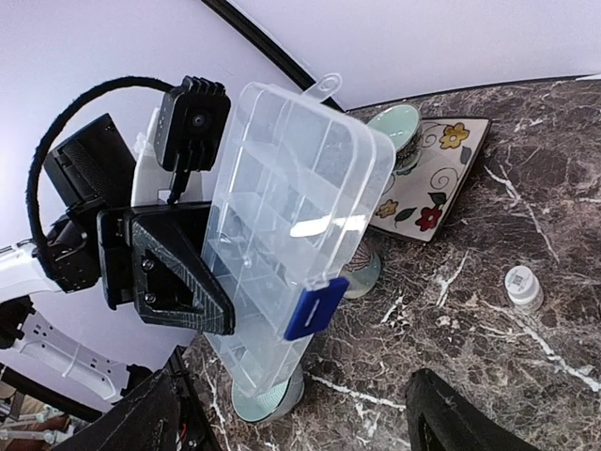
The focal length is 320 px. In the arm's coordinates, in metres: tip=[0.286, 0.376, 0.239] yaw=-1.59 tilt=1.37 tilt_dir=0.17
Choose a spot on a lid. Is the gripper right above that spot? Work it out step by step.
Lid: pixel (305, 171)
Where the gripper would land: (474, 435)
Gap right in the image ~ 0.035 m (measured parallel to the ground, though from here the point appears left of the landing spot)
Gap up in the image ~ 0.049 m
Image right, in the arm's axes = (cos(yaw), sin(yaw)) = (cos(-1.59), sin(-1.59)) = (-0.019, -1.000)
Image up, in the arm's axes = (-sin(yaw), cos(yaw)) = (1.000, -0.019)
Move = gap right * image right + gap up * image up = 0.035 * (-0.019, -1.000) + 0.049 * (1.000, -0.019) = (0.048, -0.036) m
New position = tip + move = (0.286, 0.376) + (0.048, -0.036) = (0.334, 0.340) m
Length of the move = sqrt(0.048**2 + (-0.036)**2) = 0.060 m
Lined up (within 0.02 m)? 0.060 >= 0.02, so no
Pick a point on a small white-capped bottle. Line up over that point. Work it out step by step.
Small white-capped bottle: pixel (524, 291)
Where the gripper would land: (474, 435)
Gap right in the image ~ 0.084 m
Gap up in the image ~ 0.086 m
Image right, in the arm's axes = (cos(yaw), sin(yaw)) = (cos(-1.59), sin(-1.59)) = (-0.019, -1.000)
Image up, in the arm's axes = (-sin(yaw), cos(yaw)) = (1.000, -0.019)
Move = gap right * image right + gap up * image up = 0.084 * (-0.019, -1.000) + 0.086 * (1.000, -0.019) = (0.084, -0.086) m
New position = tip + move = (0.286, 0.376) + (0.084, -0.086) = (0.370, 0.290) m
Length of the move = sqrt(0.084**2 + (-0.086)**2) = 0.120 m
Lined up already (within 0.02 m)? 0.120 >= 0.02, so no
